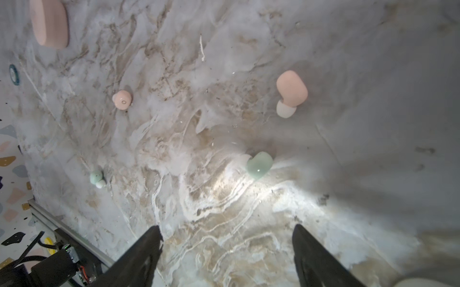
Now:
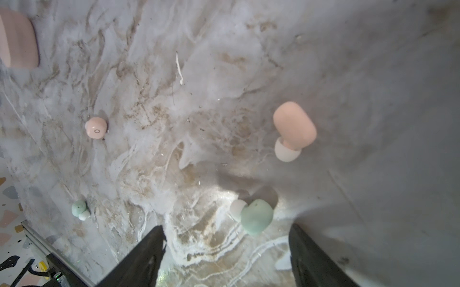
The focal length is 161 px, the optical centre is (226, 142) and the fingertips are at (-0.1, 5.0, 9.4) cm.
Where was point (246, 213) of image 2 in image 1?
[250, 164]
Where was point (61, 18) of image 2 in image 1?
[95, 4]
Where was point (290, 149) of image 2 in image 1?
[288, 106]
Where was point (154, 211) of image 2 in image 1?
[170, 174]
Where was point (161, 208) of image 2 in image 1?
[176, 170]
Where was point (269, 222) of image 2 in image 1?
[269, 169]
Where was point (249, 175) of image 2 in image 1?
[254, 134]
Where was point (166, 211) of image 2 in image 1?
[181, 172]
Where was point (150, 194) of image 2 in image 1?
[167, 158]
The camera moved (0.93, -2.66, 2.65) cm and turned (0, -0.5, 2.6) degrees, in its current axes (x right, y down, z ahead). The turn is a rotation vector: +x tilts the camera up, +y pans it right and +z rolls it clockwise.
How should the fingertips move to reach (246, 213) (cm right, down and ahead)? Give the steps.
Same point in image 1: (250, 164)
Lens distortion: small
With the camera's turn undone = (250, 164) rotated by (0, 0.5, -2.6) degrees = (252, 163)
Disparity in y = 163 - 213 = -50 px
Pixels from centre = 163 - 142 = 21 px
Depth = (focal length × move down - pixels from centre × move ahead) / disparity = (161 × (-2.66) - 21 × 2.65) / (-50) = (-428.26 - 55.65) / (-50) = -483.91 / (-50) = 9.7 cm
Right of the camera ≈ 1.2 cm
Down from the camera ≈ 4.0 cm
Offset = (right, down, depth) - fingertips = (1.2, 4.0, 9.7) - (-0.1, 5.0, 9.4) = (1.3, -1.0, 0.3) cm
Would closing now pinch that exact spot? maybe
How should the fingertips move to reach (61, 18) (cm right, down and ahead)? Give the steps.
Same point in image 1: (95, 4)
Lens distortion: small
With the camera's turn undone = (95, 4) rotated by (0, 0.5, -2.6) degrees = (91, 11)
Disparity in x = 91 - 61 = 30 px
Pixels from centre = 91 - 226 = -135 px
Depth = (focal length × move right - pixels from centre × move ahead) / disparity = (161 × 0.93 - (-135) × 2.65) / 30 = (149.73 - (-357.75)) / 30 = 507.48 / 30 = 16.9 cm
Right of the camera ≈ -17.4 cm
Down from the camera ≈ -12.3 cm
Offset = (right, down, depth) - fingertips = (-17.4, -12.3, 16.9) - (-0.1, 5.0, 9.4) = (-17.3, -17.3, 7.5) cm
Would closing now pinch that exact spot? no
